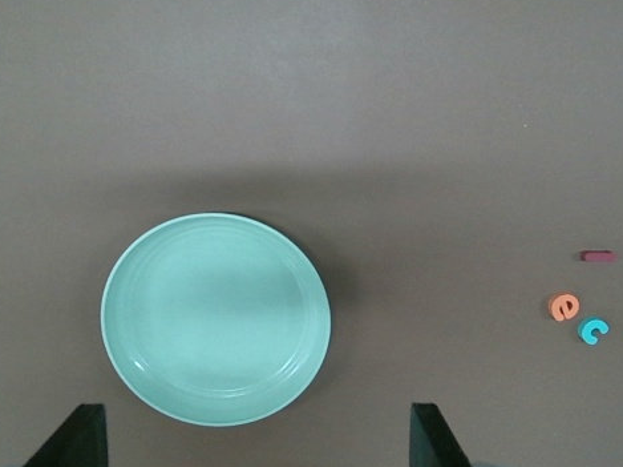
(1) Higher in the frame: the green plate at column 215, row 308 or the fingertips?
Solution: the green plate at column 215, row 308
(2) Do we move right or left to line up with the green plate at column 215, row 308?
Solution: left
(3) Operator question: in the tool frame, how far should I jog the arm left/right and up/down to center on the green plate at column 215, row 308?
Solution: left 0.058 m, down 0.042 m
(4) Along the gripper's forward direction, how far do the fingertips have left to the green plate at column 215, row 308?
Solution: ~0.292 m
